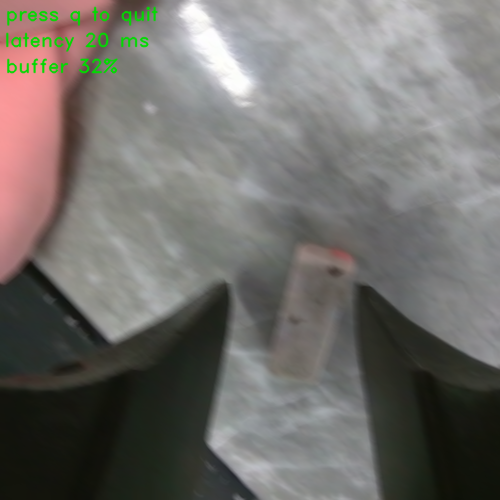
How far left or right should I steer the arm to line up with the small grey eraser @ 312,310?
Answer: Right: 0.8 centimetres.
